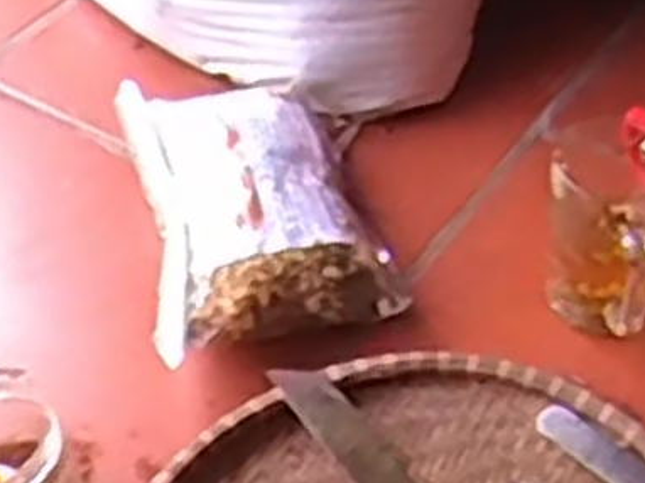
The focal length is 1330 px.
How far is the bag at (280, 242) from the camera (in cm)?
89.2
